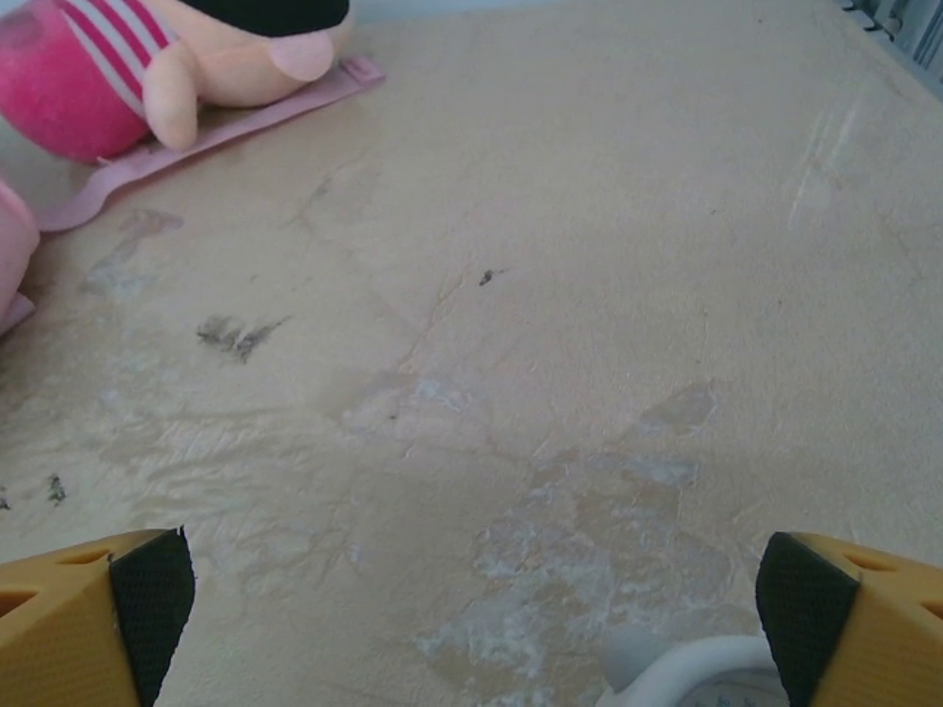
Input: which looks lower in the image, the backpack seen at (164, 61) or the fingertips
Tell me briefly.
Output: In the image, the fingertips appear lower than the backpack seen at (164, 61).
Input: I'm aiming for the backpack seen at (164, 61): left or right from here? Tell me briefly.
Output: Left, that's it.
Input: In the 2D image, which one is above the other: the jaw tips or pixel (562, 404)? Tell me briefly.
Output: In the 2D image, pixel (562, 404) is above the jaw tips.
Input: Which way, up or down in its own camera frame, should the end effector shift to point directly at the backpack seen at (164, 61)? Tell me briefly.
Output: Should be up.
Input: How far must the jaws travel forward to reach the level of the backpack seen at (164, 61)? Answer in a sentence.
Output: The backpack seen at (164, 61) is 21.6 centimetres ahead.
